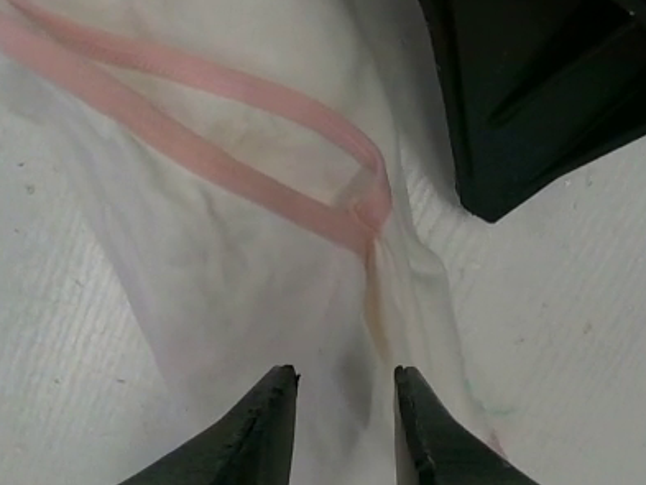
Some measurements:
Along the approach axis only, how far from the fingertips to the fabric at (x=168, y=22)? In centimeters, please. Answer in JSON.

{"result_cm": 8.2}

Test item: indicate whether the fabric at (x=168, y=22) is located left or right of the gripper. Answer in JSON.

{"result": "left"}

